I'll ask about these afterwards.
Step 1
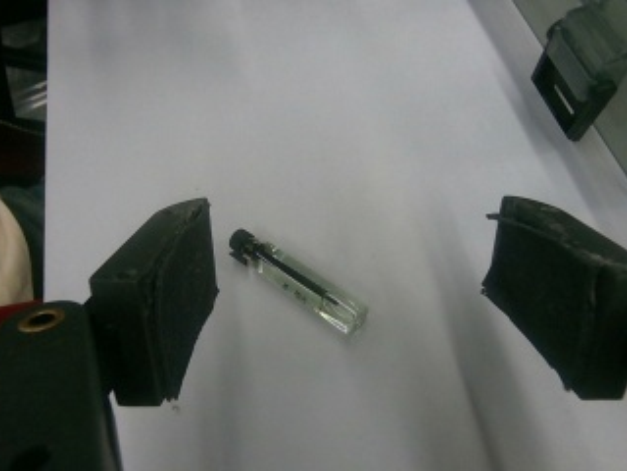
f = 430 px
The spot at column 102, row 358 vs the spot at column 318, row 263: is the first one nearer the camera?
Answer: Yes
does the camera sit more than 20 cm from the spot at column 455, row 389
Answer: No
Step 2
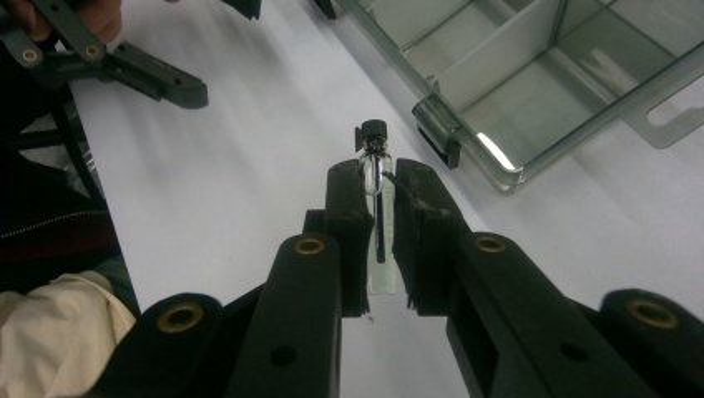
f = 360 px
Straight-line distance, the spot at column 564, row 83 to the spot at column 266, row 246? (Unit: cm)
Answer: Roughly 16.7 cm
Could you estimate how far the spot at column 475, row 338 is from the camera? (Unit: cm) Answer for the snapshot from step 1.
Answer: Roughly 12.0 cm
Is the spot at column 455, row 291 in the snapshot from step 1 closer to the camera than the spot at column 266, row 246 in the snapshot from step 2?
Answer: Yes
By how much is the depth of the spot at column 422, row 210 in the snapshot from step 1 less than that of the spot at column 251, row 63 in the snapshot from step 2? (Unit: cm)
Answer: 9.4 cm
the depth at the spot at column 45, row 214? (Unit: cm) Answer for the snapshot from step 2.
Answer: Roughly 32.9 cm
